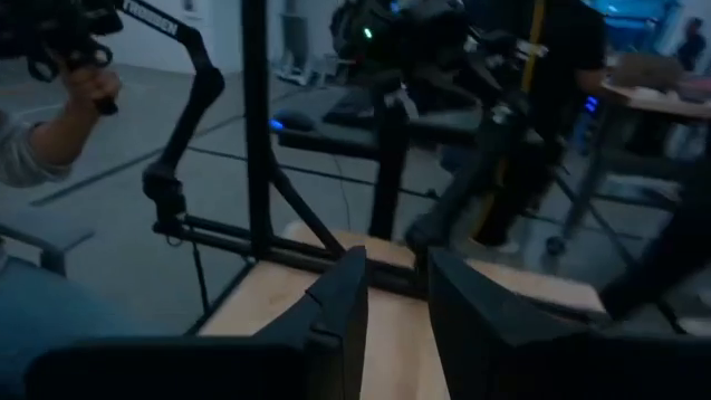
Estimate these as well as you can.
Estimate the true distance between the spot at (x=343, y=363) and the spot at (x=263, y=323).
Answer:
Close to 64.6 cm.
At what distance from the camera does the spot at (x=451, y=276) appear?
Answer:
About 8.3 cm from the camera.
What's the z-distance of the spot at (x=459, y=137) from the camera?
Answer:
Roughly 93.4 cm from the viewpoint.
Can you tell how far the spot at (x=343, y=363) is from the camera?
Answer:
Its depth is about 6.3 cm.
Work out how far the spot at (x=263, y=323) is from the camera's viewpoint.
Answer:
About 65.7 cm.
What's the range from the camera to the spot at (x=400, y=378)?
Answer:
Estimated at 58.5 cm.
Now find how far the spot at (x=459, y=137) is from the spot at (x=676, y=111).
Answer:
Around 167.4 cm, point to point.
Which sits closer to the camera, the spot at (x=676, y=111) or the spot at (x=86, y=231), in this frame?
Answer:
The spot at (x=86, y=231), it seems.
